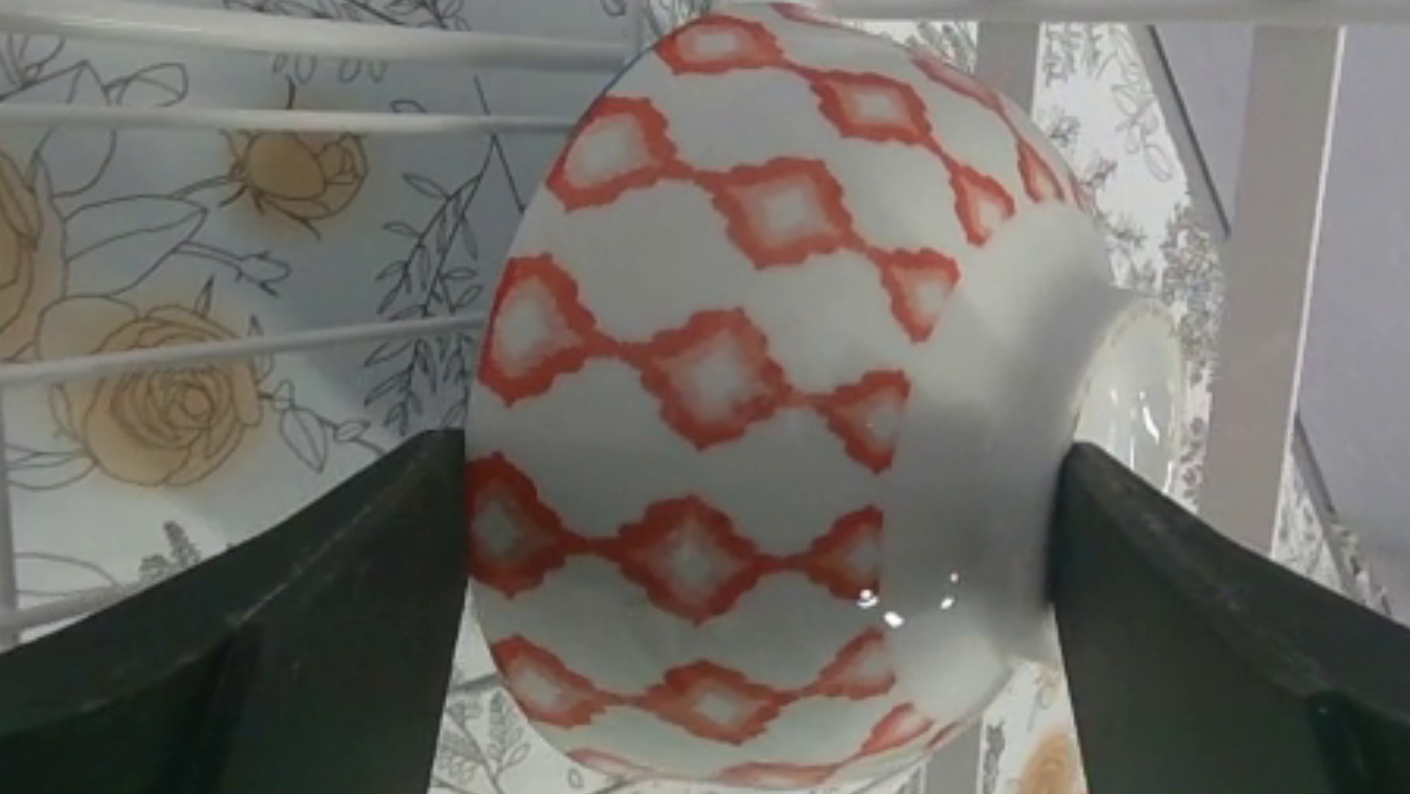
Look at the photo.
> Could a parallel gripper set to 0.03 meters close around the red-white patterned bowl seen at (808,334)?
no
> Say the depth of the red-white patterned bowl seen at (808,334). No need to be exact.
5 inches
